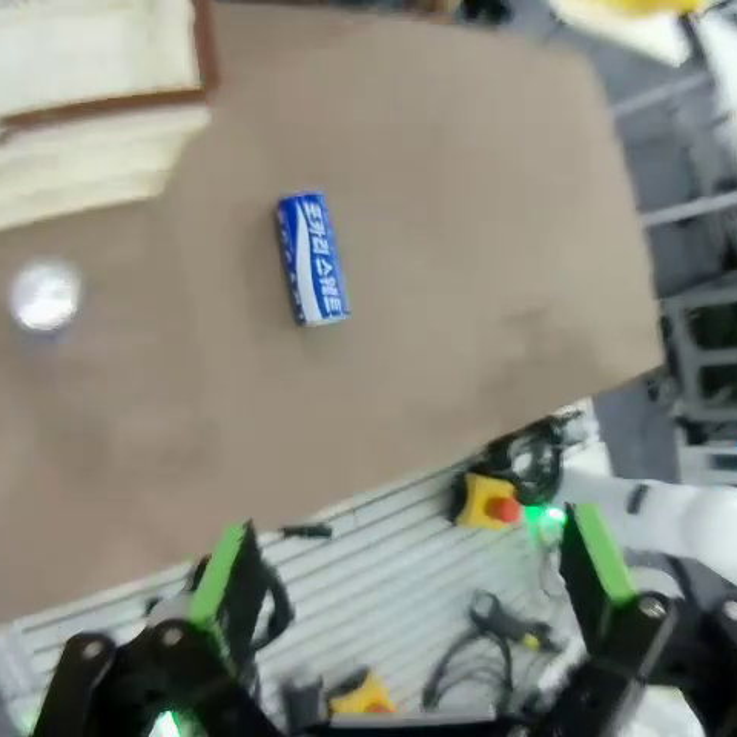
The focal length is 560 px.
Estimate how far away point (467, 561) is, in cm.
85.7
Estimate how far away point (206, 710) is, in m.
0.081
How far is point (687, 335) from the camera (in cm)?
259.5
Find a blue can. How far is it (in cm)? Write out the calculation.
Position in the image: (307, 238)
Opposite edges: (297, 193), (325, 322)
Apparent size = √((325 - 297)² + (322 - 193)²) = 132 px
Actual size ≈ 13.4 cm
Distance from the camera = focal length × actual size / apparent size = 560 × 13.4 / 132 = 56.8 cm
